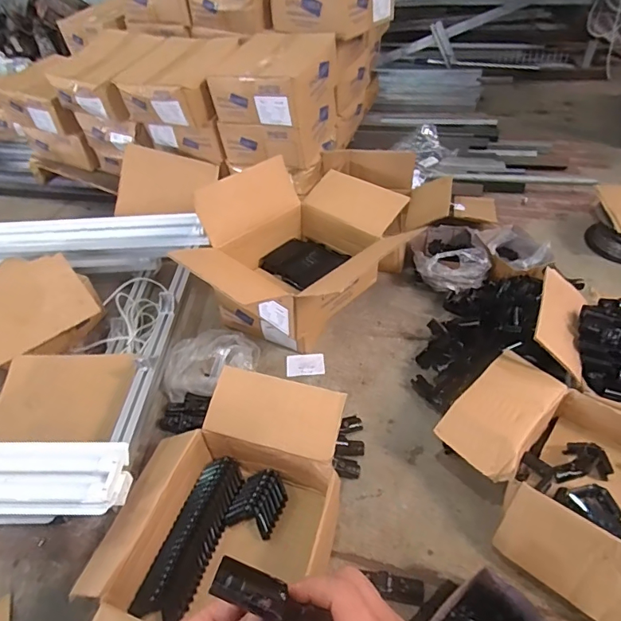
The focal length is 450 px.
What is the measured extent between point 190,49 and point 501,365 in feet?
4.434

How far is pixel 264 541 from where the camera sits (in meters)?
0.849

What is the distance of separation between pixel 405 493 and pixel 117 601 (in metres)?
0.537

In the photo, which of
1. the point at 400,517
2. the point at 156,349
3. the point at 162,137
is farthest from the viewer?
the point at 162,137

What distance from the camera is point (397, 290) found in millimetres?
1336

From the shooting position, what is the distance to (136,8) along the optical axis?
167.2 cm

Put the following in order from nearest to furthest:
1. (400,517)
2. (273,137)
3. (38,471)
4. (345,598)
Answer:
(345,598) → (38,471) → (400,517) → (273,137)

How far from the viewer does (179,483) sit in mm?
858

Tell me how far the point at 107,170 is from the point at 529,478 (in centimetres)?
167.2

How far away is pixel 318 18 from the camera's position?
58.25 inches

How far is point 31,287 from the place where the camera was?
118.9 cm

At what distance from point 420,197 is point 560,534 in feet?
3.326

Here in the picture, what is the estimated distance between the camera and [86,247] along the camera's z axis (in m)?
1.330

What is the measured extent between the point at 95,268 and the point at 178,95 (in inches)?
22.23

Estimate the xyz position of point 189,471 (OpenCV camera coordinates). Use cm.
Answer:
(-23.6, 31.6, 88.6)

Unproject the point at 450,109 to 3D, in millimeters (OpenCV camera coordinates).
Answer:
(758, -1090, 2457)

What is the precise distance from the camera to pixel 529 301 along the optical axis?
3.790ft

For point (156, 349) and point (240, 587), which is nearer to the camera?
point (240, 587)

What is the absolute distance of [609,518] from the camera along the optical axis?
30.78 inches

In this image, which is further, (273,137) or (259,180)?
(273,137)

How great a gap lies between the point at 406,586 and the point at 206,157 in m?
1.309

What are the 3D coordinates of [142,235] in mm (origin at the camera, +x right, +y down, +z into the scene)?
(-487, -218, 1310)

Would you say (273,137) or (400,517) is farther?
(273,137)
